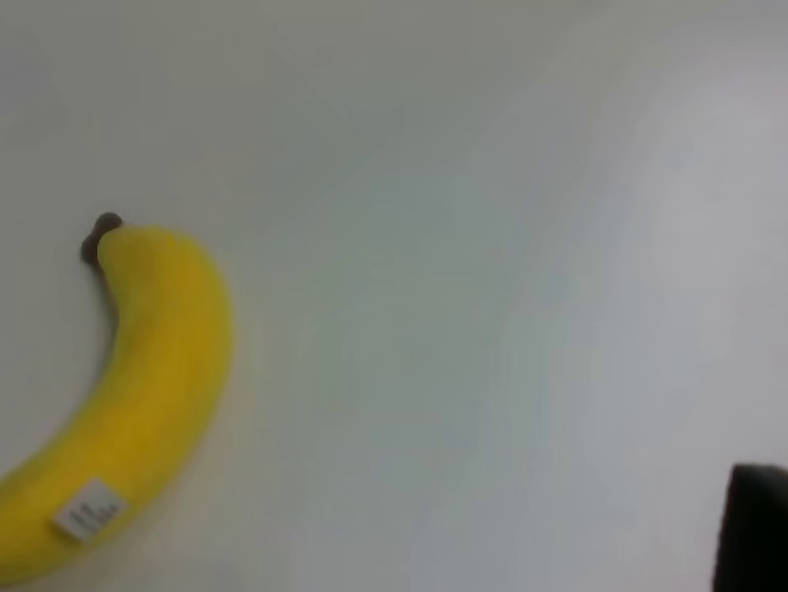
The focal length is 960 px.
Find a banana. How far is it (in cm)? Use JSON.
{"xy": [82, 487], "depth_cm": 34.4}
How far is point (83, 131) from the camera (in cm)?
51.4
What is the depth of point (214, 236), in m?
0.475
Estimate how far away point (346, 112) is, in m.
0.527
